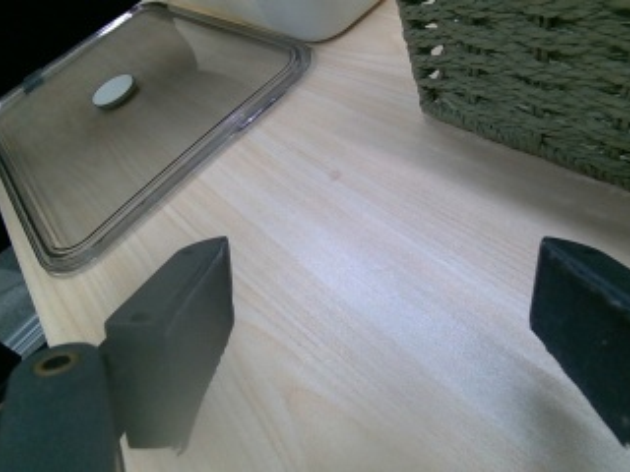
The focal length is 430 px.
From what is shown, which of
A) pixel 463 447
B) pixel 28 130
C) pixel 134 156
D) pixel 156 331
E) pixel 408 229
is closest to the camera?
pixel 156 331

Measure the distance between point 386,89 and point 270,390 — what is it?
160mm

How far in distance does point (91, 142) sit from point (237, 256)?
18.8 centimetres

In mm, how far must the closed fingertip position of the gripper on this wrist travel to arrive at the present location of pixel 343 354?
50

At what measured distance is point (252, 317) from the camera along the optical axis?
17.3cm

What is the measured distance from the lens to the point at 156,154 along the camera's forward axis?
0.272 m

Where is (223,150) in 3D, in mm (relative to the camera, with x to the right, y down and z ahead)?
(-52, -49, 248)

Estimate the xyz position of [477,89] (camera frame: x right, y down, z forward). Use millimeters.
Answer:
(63, -57, 162)

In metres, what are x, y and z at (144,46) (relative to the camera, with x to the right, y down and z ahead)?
(-0.150, -0.168, 0.386)

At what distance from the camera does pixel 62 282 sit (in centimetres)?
23.4

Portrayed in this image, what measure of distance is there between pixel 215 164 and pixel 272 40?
114mm

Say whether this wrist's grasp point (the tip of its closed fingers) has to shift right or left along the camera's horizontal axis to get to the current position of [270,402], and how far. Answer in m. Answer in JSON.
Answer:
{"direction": "left", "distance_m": 0.032}

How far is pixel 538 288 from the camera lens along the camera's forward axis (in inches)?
3.60

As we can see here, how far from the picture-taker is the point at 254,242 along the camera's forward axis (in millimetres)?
197

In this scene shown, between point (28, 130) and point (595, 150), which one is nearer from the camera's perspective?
point (595, 150)

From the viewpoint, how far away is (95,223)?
0.253 m

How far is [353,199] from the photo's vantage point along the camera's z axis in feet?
0.617

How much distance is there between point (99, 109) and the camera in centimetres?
34.4

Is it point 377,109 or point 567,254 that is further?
point 377,109

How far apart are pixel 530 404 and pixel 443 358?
0.028m

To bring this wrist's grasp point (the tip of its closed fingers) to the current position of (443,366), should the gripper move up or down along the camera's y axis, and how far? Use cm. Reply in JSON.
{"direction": "down", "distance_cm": 3.3}

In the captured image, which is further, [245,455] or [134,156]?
[134,156]

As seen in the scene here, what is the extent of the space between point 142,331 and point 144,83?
0.321 meters

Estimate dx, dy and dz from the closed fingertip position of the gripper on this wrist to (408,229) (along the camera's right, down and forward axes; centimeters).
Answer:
(2.1, -1.1, 5.6)

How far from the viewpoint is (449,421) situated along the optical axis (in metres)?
0.123

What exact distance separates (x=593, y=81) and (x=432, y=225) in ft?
0.232

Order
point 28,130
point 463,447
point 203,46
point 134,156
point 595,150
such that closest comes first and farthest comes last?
point 463,447, point 595,150, point 134,156, point 203,46, point 28,130
